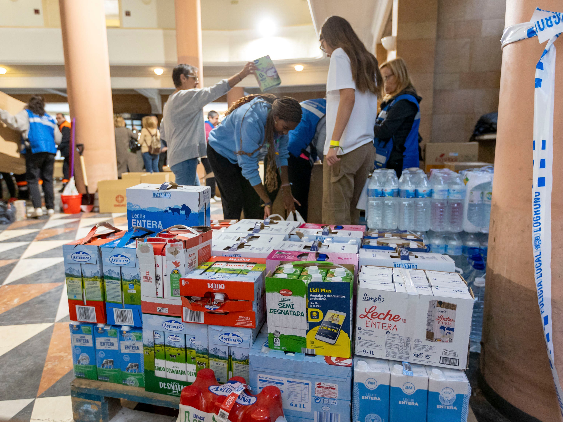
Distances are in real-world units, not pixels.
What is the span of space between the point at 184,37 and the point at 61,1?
226 cm

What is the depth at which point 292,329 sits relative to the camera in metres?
1.18

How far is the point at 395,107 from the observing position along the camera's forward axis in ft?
8.98

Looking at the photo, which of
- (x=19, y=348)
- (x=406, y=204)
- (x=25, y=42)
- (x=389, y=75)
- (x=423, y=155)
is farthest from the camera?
(x=25, y=42)

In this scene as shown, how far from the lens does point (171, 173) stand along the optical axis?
21.3ft

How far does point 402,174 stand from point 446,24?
3.21m

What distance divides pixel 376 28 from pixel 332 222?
625 cm

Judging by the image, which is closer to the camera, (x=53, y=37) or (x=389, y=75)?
(x=389, y=75)

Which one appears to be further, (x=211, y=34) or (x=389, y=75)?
(x=211, y=34)

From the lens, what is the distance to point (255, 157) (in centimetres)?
240

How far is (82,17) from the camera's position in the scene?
589 cm

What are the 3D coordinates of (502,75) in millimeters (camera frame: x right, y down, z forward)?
(850, -521, 1432)

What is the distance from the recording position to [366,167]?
7.65 feet

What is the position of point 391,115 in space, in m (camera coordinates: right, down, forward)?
(0.81, -0.71, 2.75)

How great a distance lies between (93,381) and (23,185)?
5.78m

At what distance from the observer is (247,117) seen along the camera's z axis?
7.81 feet

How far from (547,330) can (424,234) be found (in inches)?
51.6

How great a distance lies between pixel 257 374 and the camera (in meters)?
1.19

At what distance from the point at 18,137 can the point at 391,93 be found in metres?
5.13

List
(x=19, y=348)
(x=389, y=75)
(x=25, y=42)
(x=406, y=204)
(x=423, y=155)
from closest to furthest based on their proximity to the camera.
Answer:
(x=19, y=348) → (x=406, y=204) → (x=389, y=75) → (x=423, y=155) → (x=25, y=42)

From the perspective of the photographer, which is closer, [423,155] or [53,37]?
[423,155]

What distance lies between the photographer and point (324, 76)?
10.3 metres

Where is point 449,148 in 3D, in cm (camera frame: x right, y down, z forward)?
(191, -72, 424)
